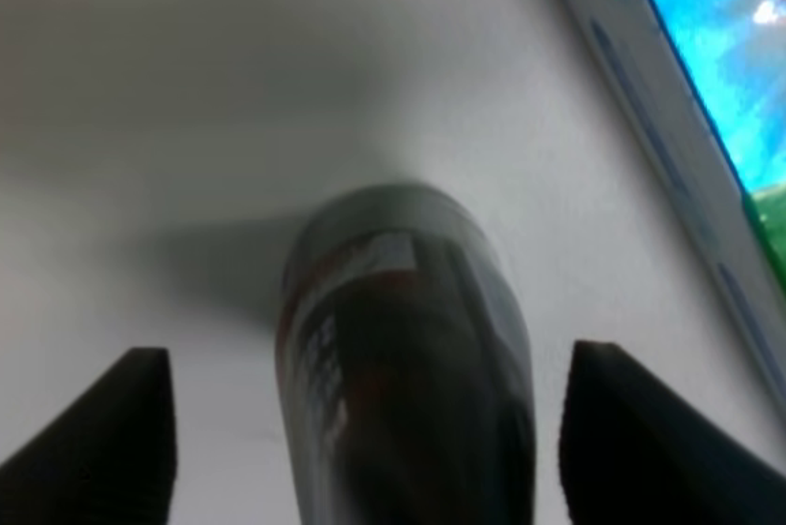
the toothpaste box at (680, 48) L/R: Right.
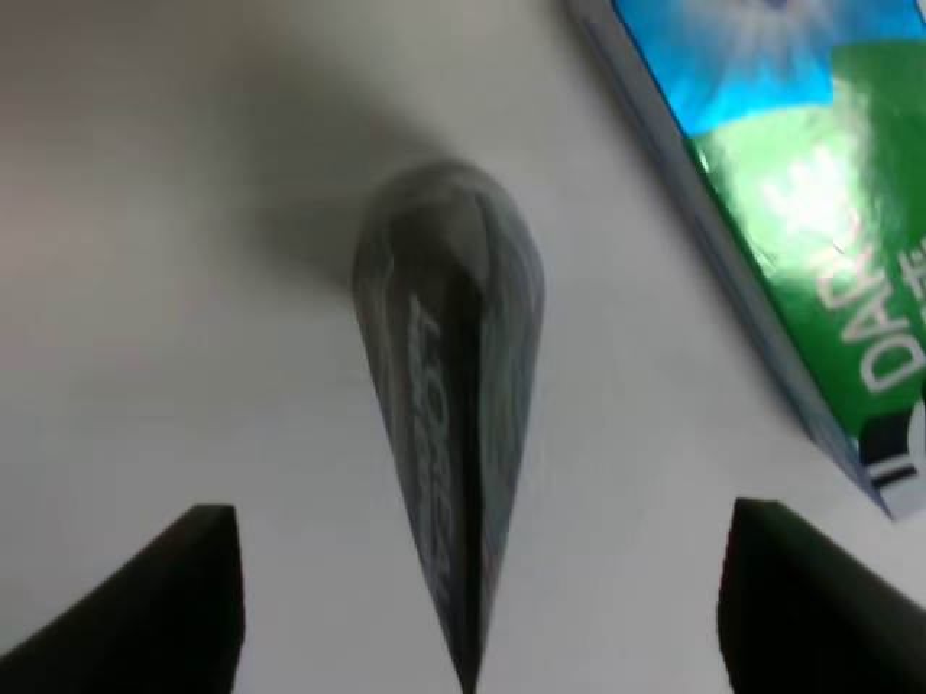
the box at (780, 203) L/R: Right.
